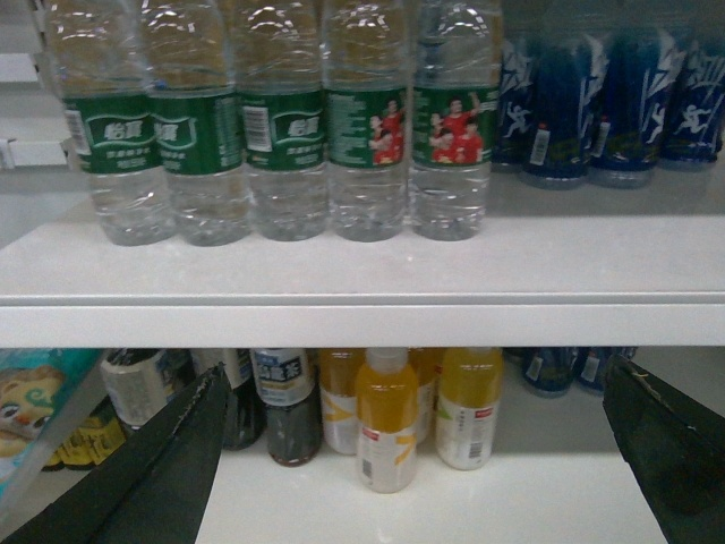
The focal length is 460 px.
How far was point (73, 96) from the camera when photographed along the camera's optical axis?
1.032 feet

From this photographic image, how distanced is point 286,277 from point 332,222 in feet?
0.269

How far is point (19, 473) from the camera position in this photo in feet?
1.442

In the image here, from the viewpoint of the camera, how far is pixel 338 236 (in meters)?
0.389

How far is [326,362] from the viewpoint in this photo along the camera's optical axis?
493 mm

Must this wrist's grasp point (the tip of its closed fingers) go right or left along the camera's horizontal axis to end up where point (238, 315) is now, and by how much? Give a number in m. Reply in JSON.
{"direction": "left", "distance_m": 0.096}

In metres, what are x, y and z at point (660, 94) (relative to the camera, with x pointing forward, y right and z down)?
(0.438, 0.281, -0.183)

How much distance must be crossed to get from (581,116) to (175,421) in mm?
483

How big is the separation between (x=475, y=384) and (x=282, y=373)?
197 millimetres

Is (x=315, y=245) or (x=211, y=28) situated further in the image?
(x=315, y=245)

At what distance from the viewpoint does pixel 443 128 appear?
327 millimetres

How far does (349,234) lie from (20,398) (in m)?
0.421

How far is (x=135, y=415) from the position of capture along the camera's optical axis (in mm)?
459

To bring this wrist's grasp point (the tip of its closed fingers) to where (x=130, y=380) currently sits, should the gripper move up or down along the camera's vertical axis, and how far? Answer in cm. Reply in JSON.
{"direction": "down", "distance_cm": 7.1}

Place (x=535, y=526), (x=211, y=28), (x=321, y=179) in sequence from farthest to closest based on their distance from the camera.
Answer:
(x=535, y=526) > (x=321, y=179) > (x=211, y=28)

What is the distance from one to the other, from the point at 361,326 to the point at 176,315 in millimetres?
123

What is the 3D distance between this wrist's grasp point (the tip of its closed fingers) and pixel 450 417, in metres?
0.419

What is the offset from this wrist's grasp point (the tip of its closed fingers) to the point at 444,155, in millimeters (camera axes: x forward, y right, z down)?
(236, 46, -117)

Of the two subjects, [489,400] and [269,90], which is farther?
[489,400]

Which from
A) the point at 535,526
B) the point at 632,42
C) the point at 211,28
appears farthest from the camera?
the point at 535,526

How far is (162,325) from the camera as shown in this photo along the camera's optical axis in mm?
305

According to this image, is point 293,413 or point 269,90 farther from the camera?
point 293,413

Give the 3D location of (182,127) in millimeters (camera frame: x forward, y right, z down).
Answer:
(320, -132, -110)

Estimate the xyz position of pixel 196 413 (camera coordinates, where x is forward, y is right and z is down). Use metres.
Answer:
(0.082, -0.031, 0.023)

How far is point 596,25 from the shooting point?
41.8 cm

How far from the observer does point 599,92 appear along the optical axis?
45.4 centimetres

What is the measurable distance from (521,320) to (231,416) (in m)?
0.368
